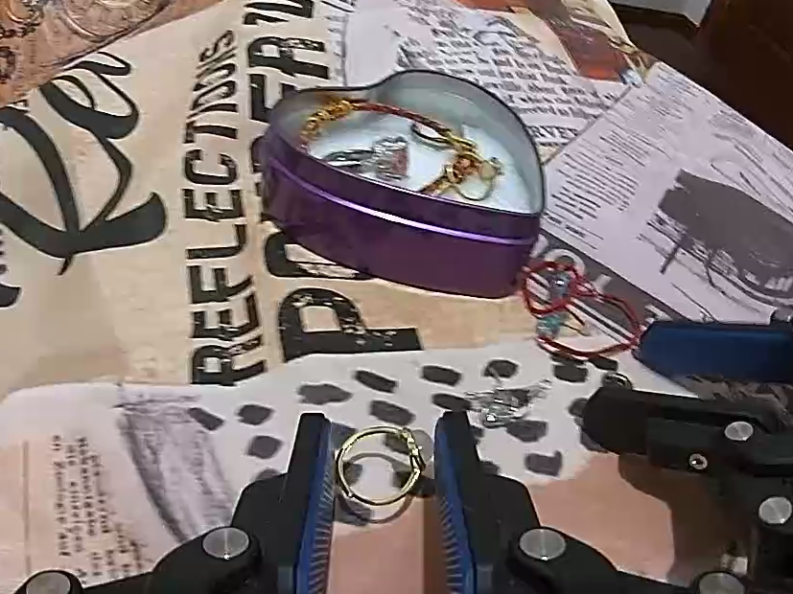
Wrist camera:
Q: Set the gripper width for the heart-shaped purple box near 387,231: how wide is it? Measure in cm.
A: 9.6 cm
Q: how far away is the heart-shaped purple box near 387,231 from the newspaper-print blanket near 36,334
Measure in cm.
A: 12.3 cm
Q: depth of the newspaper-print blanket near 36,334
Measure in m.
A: 0.172 m
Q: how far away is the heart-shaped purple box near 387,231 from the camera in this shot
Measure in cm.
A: 18.4 cm
